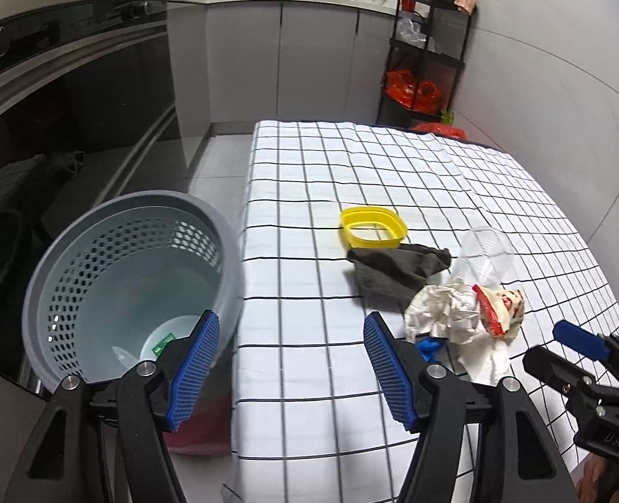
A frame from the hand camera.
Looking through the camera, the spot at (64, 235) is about 246 mm away.
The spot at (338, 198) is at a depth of 365 mm.
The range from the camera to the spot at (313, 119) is 1351 mm.
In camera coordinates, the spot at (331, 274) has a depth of 278 mm.
